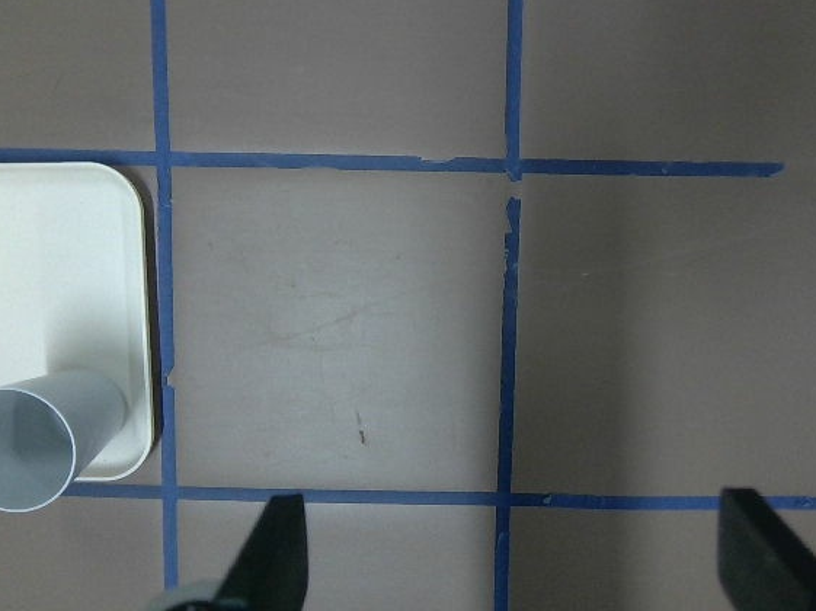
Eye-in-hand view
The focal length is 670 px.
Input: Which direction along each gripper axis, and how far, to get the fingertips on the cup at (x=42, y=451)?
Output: Shift 0.296 m left, 0.103 m down and 0.285 m forward.
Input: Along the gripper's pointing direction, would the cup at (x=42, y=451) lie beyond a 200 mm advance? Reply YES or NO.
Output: YES
